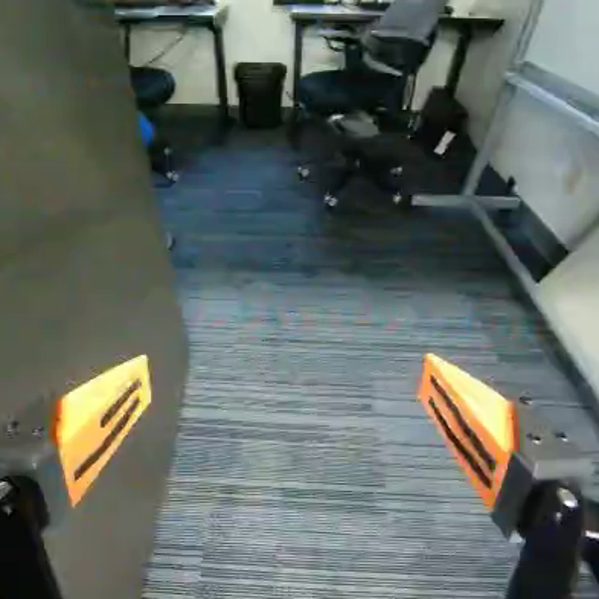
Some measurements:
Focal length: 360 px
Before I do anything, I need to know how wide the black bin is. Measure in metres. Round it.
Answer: 0.3
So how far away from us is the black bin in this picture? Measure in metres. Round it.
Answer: 2.5
